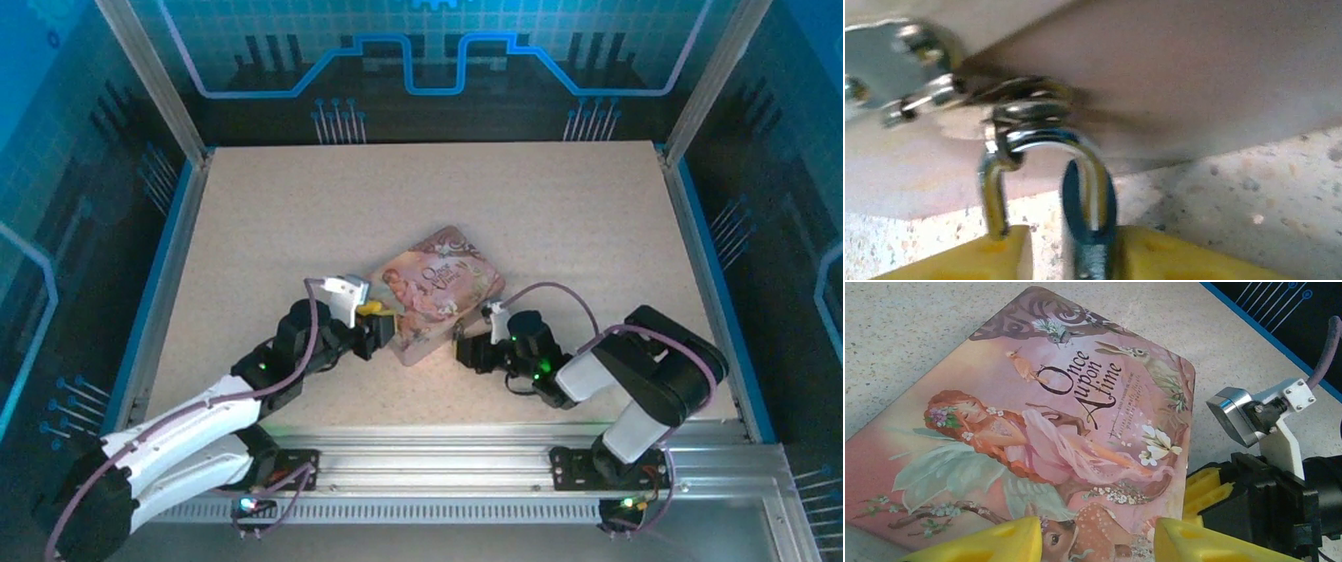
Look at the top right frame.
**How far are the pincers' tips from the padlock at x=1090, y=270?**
1.5 centimetres.

